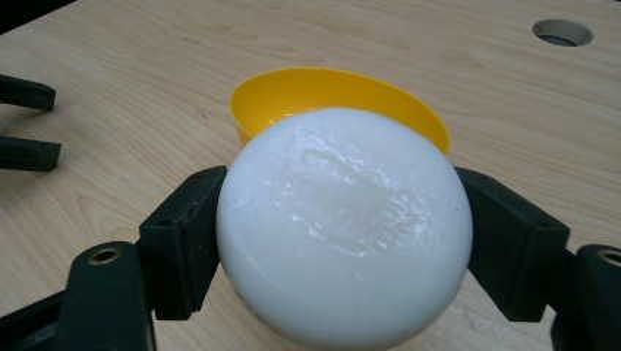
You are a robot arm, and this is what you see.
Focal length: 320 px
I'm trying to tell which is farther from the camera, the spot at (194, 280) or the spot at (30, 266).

the spot at (30, 266)

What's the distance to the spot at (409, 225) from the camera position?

72 millimeters

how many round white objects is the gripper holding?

it's holding one round white object.

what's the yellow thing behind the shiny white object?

a bowl

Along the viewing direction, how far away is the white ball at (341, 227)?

71 millimeters

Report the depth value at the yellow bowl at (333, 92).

208 millimeters

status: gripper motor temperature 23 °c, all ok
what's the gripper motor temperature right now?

the gripper motor is at 23 °c.

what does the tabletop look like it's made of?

light wood or wood laminate

